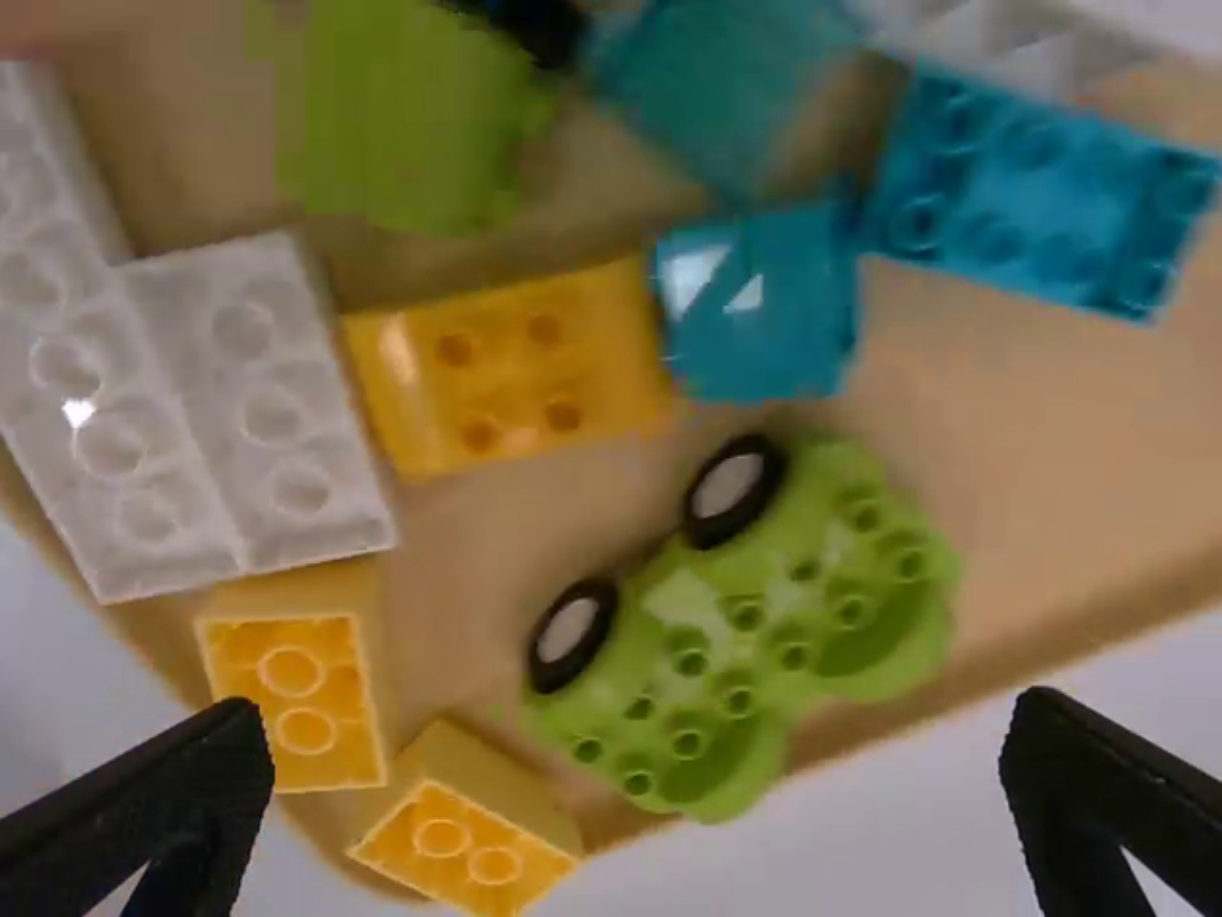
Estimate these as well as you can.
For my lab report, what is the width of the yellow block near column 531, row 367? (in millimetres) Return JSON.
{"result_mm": 32}

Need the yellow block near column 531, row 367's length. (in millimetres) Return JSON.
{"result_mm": 58}

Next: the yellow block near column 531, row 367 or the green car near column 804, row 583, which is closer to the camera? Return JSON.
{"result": "yellow block"}

